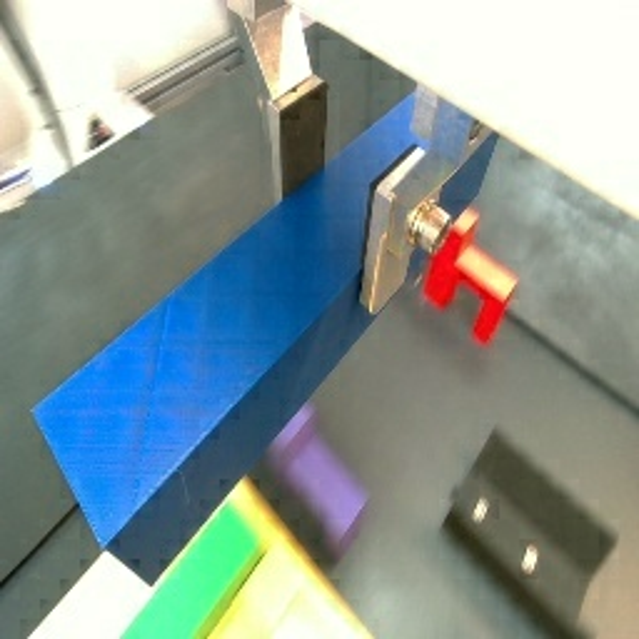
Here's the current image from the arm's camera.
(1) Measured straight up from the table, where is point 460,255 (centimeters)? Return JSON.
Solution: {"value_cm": 7.2}
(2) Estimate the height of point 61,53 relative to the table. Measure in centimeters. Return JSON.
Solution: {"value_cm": 19.7}
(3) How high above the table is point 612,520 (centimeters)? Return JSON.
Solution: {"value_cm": 0.0}
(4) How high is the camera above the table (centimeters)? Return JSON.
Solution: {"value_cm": 38.7}
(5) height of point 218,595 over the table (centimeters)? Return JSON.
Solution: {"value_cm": 7.9}
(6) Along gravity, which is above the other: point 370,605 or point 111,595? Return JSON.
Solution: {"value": "point 111,595"}
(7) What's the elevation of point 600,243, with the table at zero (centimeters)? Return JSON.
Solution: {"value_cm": 8.6}
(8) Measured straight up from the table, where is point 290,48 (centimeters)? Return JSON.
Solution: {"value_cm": 32.6}
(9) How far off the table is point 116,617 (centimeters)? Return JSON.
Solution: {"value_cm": 5.3}
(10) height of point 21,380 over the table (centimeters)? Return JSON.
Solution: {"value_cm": 8.8}
